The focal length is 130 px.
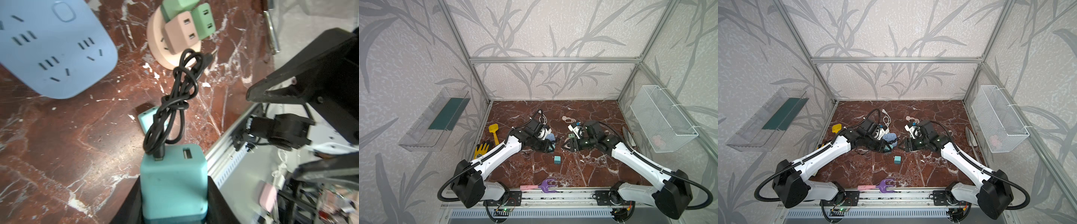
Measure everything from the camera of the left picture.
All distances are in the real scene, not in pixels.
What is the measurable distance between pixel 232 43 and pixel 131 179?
1.295 ft

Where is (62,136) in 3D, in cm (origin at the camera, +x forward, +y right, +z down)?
(16.8, -15.5, 3.2)

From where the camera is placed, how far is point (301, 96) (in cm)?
12.9

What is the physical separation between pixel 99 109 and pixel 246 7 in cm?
46.7

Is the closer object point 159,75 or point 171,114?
point 171,114

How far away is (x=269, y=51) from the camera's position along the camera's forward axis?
48.3 cm

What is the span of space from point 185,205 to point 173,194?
0.036ft

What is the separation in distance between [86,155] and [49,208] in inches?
2.86

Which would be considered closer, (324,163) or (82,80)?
(324,163)

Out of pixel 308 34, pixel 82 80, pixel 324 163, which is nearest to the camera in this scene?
pixel 324 163

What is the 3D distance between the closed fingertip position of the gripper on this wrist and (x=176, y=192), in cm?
2.3

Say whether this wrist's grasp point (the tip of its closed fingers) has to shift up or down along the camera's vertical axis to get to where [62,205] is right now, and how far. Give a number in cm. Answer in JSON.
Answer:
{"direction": "down", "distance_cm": 7.2}

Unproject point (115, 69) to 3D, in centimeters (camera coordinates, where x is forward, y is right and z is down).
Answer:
(19.4, -9.8, -6.1)

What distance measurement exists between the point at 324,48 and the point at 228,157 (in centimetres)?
34.7

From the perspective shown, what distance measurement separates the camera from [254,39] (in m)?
0.414

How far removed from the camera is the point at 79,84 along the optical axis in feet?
0.488

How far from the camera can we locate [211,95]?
32.5 centimetres

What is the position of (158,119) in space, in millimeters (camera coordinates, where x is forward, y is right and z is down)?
(77, -12, 4)

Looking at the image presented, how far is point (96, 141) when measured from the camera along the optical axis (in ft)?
0.624

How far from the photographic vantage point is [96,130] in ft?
0.618

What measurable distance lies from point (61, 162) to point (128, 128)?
0.093 meters

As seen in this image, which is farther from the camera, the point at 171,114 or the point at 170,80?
the point at 170,80

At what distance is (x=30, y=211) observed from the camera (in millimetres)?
158

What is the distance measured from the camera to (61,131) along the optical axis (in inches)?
6.56

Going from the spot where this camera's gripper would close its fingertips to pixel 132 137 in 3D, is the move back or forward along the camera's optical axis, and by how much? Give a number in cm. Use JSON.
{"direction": "forward", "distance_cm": 12.6}

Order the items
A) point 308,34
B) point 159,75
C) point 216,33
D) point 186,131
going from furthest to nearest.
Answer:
point 308,34, point 216,33, point 186,131, point 159,75

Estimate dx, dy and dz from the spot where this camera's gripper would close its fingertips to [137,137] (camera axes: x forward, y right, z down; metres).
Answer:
(0.131, -0.073, -0.008)
